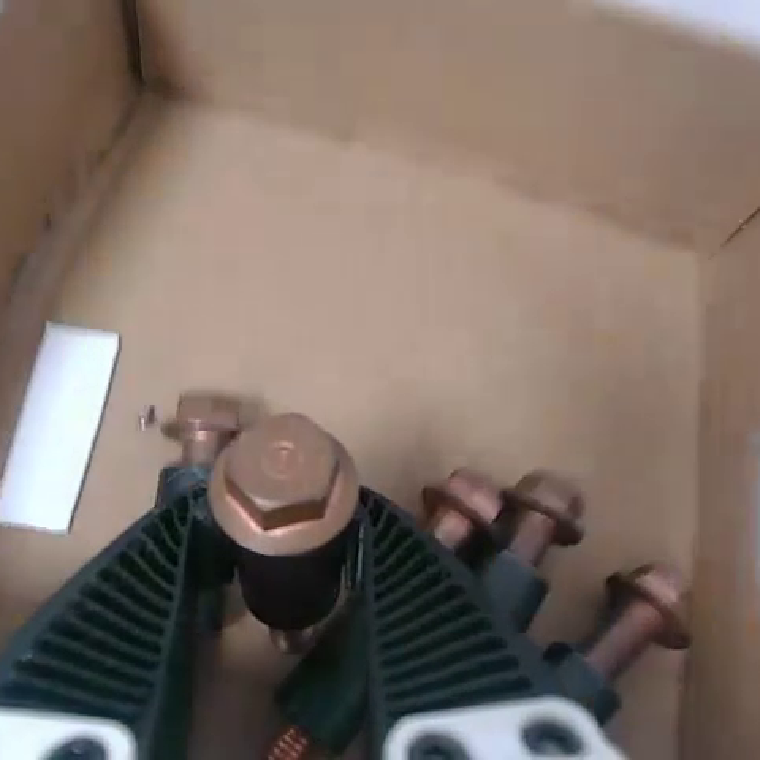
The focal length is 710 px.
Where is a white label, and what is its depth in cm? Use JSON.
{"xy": [56, 425], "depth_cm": 17.7}
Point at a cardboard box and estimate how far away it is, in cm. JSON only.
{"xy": [331, 255], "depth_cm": 21.0}
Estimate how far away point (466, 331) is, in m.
0.20
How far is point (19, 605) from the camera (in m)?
0.16
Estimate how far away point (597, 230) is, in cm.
22.5
